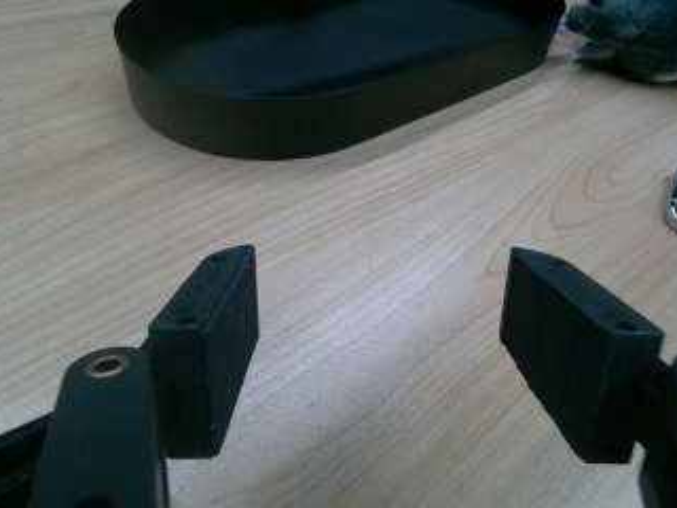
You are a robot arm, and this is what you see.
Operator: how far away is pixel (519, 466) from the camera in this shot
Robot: Somewhere near 129 millimeters.
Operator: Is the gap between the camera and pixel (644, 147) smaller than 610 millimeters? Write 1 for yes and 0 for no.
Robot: 1
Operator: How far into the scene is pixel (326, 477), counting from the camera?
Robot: Maybe 124 millimeters.
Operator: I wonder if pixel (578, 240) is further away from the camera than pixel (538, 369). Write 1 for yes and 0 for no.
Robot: 1
